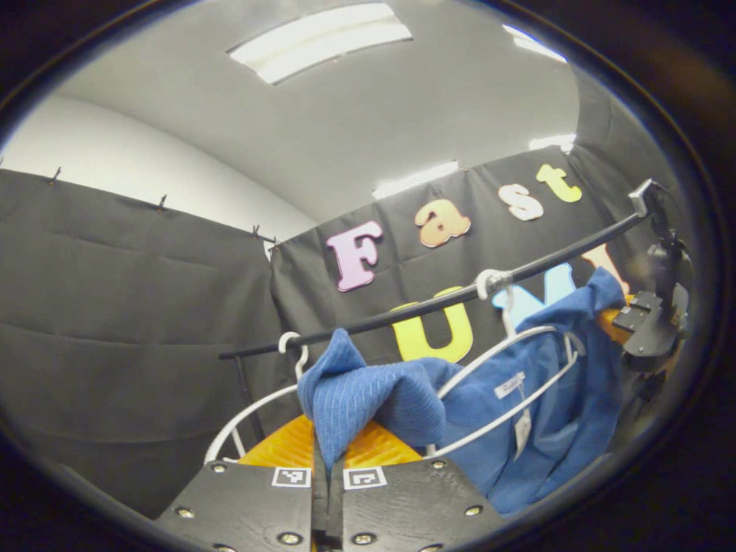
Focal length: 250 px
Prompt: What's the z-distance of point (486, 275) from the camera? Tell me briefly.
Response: Point (486, 275) has a depth from the camera of 28.3 cm.

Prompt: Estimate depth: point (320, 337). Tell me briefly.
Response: Along the camera's viewing axis, point (320, 337) is 34.5 cm out.

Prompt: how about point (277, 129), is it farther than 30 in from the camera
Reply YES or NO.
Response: YES

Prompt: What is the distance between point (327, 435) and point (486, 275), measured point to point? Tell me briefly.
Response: The actual distance between point (327, 435) and point (486, 275) is close to 27.1 cm.

